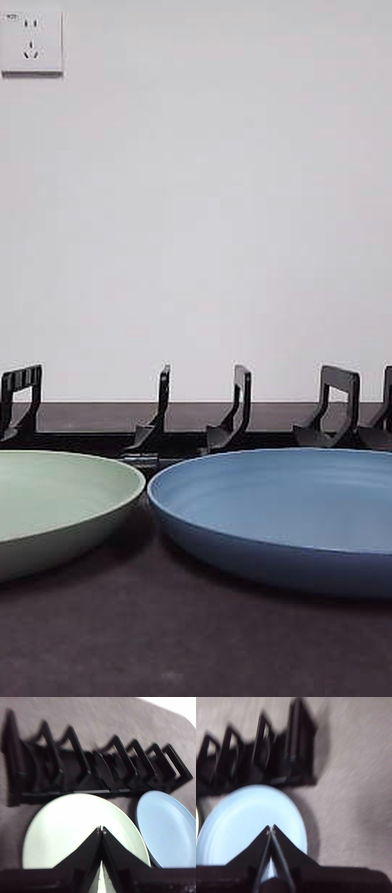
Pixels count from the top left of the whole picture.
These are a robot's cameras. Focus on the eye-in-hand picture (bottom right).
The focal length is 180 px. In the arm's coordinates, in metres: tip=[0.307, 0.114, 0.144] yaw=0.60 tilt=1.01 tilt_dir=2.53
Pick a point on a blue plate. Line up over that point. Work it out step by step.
Blue plate: at (251, 823)
Spot straight below the gripper: (320, 863)
Offset right in the picture ≈ -0.104 m
Offset up in the picture ≈ 0.069 m
Picture right, in the arm's axes = (cos(yaw), sin(yaw)) = (cos(0.60), sin(0.60)) = (0.825, 0.565)
Picture up, in the arm's axes = (-sin(yaw), cos(yaw)) = (-0.565, 0.825)
Move = offset right · picture right + offset up · picture up = -0.104 · (0.825, 0.565) + 0.069 · (-0.565, 0.825) = (-0.125, -0.002) m
Goal = tip + move = (0.307, 0.114) + (-0.125, -0.002) = (0.182, 0.112) m
Length of the move = √((-0.125)² + (-0.002)²) = 0.125 m
Already lined up (within 0.02 m)? 0.125 ≥ 0.02, so no
